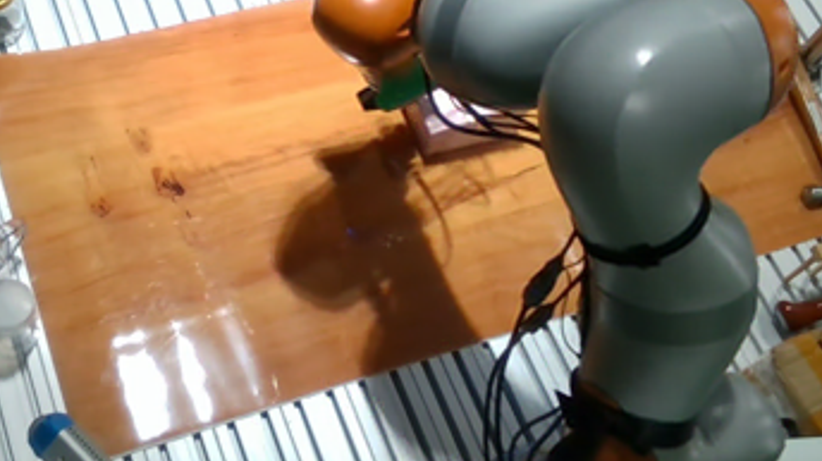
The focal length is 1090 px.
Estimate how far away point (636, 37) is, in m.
0.791
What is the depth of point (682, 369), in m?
0.903
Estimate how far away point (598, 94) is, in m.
0.783
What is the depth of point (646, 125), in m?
0.778
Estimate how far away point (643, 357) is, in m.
0.912
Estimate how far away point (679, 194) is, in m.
0.817
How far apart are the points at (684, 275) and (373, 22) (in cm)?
40.5
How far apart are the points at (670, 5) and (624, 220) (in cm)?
16.5
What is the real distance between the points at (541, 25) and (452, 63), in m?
0.090
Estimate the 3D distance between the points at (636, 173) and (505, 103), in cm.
20.3
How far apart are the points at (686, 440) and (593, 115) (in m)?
0.325
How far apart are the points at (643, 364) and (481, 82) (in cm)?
27.9
